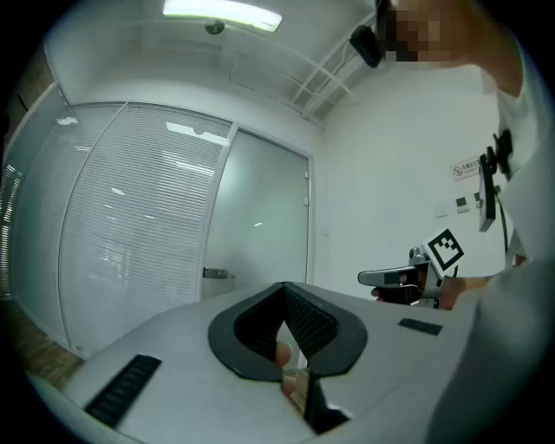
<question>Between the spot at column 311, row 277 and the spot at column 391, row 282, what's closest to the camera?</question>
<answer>The spot at column 391, row 282.</answer>
